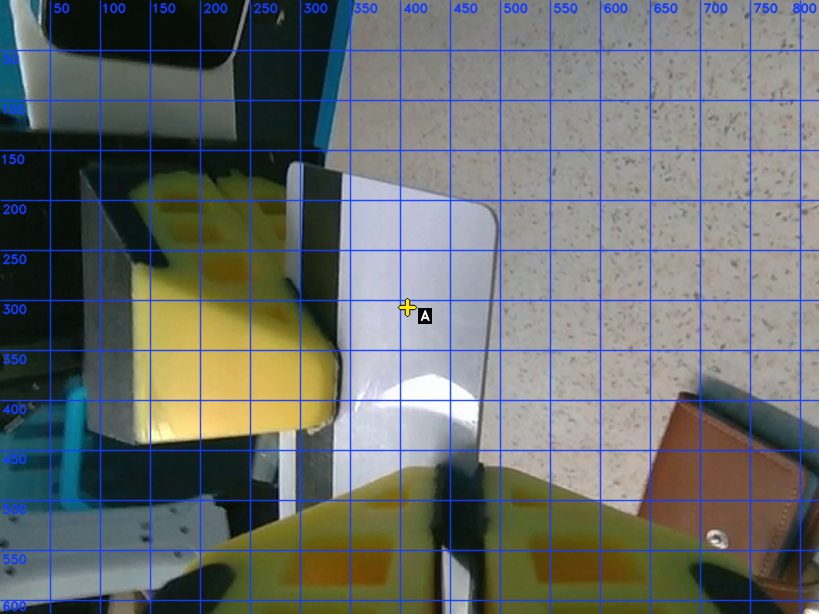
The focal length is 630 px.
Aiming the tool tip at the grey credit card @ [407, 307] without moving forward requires 0.3 inches to the left and 1.0 inches up.
